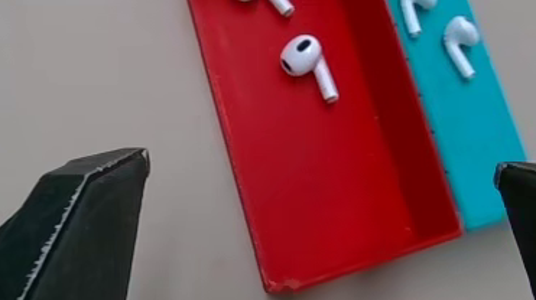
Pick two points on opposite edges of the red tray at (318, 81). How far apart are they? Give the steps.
True size ≈ 7.9 cm
Edges: (216, 109), (403, 59)
Apparent size = sqrt((403 - 216)^2 + (109 - 59)^2) = 194 px
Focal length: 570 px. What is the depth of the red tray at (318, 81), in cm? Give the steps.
Depth = focal length * true size / apparent size = 570 * 7.9 / 194 = 23.2 cm
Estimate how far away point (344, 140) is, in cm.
24.2
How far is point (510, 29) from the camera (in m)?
0.300
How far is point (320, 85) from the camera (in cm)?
24.2
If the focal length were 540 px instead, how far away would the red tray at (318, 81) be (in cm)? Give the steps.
Depth = focal length * true size / apparent size = 540 * 7.9 / 194 = 22.0 cm
